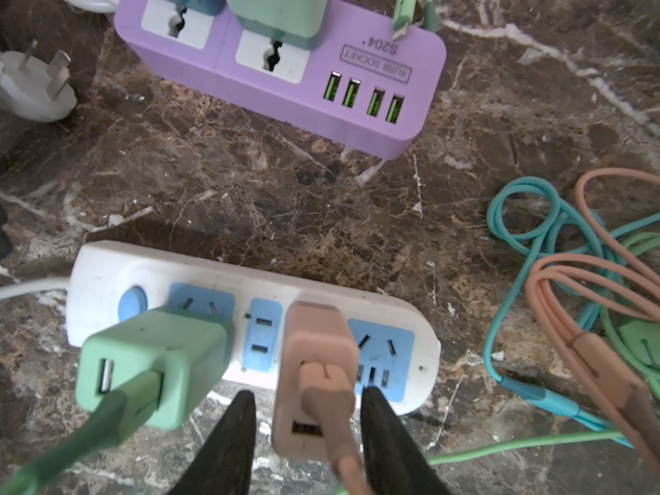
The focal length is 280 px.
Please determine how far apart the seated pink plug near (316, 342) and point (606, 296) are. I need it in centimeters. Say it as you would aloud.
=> Seventeen centimetres.
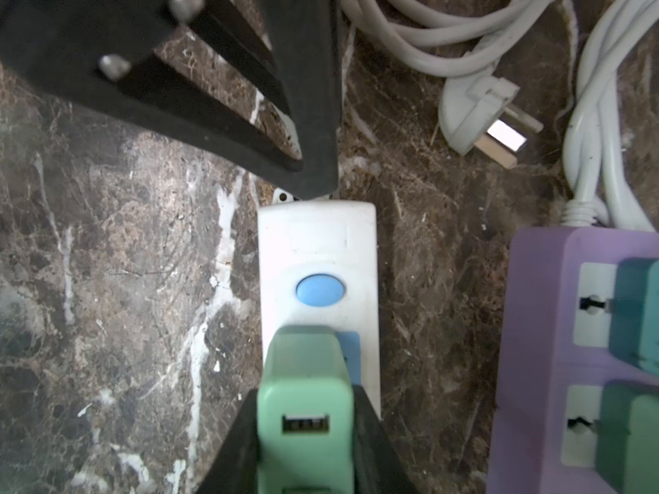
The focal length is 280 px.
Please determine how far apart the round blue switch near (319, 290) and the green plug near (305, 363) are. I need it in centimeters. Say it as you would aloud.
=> Four centimetres.
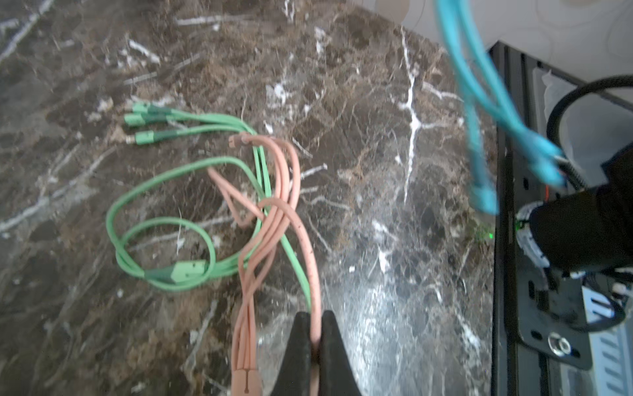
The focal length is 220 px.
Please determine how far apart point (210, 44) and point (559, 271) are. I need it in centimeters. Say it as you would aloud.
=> Forty-one centimetres.
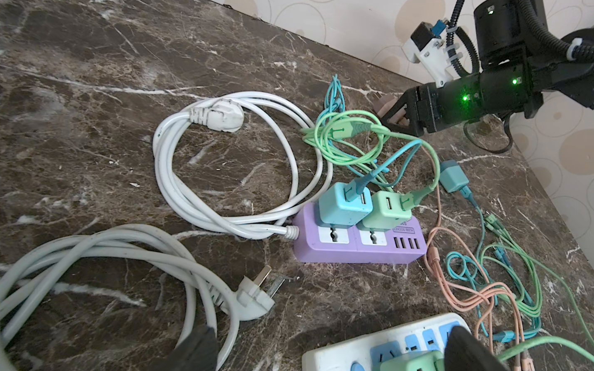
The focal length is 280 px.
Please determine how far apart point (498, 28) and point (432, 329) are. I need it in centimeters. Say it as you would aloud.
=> Thirty-three centimetres.
